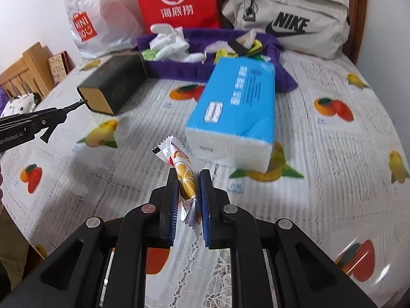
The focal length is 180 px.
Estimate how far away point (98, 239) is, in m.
0.054
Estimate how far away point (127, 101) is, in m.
0.318
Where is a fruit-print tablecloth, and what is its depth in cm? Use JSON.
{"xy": [331, 163], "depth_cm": 17.1}
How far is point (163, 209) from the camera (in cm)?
7.6
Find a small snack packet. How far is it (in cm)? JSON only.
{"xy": [184, 178], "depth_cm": 10.8}
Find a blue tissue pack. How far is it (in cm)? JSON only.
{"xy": [238, 108], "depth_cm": 17.7}
